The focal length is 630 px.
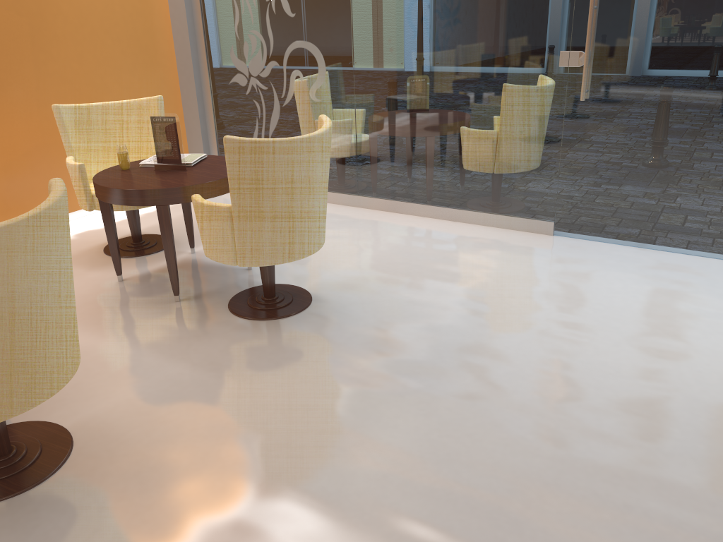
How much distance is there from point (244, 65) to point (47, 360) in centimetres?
393

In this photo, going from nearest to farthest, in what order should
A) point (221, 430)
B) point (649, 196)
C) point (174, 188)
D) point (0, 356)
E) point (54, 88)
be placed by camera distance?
point (0, 356) → point (221, 430) → point (174, 188) → point (649, 196) → point (54, 88)

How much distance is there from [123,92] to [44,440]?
364cm

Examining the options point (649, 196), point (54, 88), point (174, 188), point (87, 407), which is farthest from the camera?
point (54, 88)

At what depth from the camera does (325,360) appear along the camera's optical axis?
2.96 metres

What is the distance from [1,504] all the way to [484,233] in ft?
11.2

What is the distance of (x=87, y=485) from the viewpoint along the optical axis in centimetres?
222

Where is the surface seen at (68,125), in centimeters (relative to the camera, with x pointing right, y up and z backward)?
(-199, 98, -424)

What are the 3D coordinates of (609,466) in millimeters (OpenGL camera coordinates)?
(880, -694, -2219)

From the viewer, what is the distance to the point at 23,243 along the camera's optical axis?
6.14 ft

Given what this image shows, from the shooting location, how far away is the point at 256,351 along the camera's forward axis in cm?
306

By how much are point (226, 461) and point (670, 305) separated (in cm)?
248

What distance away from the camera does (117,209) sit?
4151 millimetres

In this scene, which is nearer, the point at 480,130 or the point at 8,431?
the point at 8,431

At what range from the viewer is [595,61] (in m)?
3.95

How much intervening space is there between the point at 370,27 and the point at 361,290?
216cm

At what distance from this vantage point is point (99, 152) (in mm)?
4488

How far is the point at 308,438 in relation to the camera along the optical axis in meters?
2.42

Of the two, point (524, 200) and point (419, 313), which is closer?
point (419, 313)

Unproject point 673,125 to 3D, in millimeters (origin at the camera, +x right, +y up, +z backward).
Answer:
(1914, 891, -3845)

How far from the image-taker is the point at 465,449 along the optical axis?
2.33m

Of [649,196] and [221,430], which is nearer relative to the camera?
[221,430]

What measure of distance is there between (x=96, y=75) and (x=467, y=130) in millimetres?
2987
